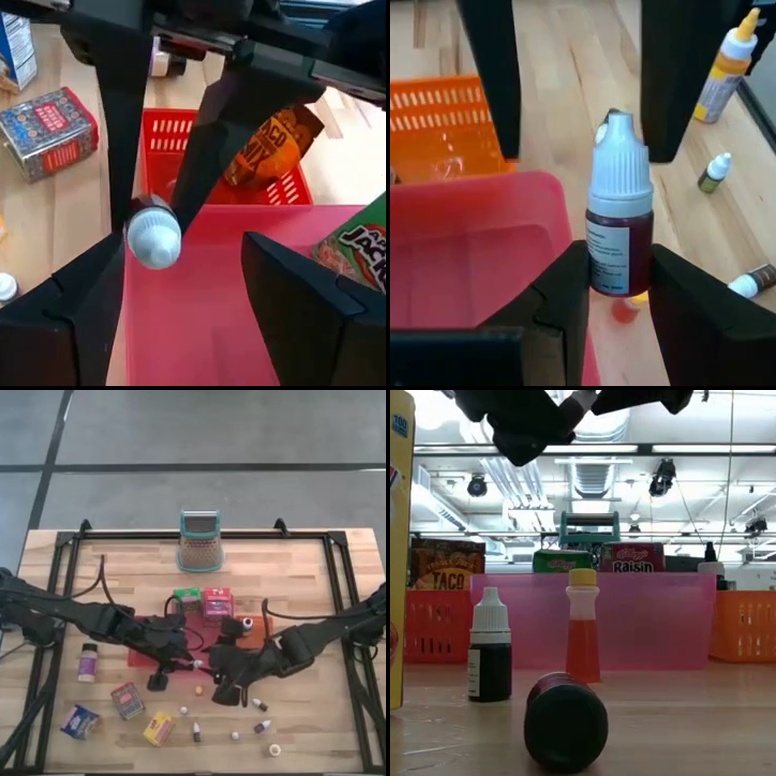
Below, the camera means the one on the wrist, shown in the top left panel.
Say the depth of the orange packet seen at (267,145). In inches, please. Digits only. 13.2
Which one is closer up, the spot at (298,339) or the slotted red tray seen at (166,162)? spot at (298,339)
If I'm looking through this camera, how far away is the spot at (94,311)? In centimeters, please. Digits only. 7.1
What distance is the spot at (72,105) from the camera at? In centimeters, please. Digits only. 33.6
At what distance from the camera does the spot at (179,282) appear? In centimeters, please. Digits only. 31.5
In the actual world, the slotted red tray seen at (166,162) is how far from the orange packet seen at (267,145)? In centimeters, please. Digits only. 10.8
